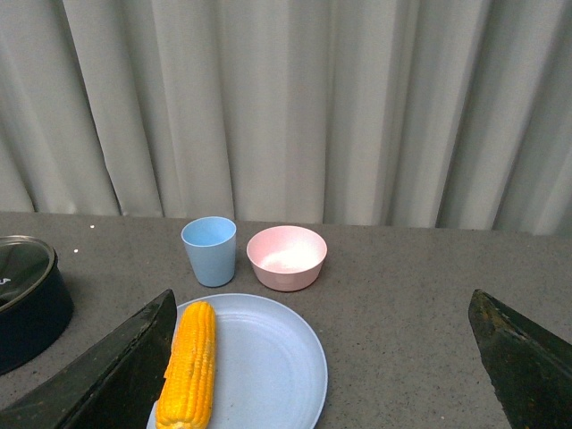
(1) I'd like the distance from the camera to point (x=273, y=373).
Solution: Approx. 39.7 centimetres
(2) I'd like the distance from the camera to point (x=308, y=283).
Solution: Approx. 52.0 centimetres
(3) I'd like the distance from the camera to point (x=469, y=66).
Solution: Approx. 53.4 centimetres
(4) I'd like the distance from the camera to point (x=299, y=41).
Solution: Approx. 52.5 centimetres
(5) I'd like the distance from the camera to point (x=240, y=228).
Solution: Approx. 67.5 centimetres
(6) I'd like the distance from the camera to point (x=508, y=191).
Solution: Approx. 65.7 centimetres
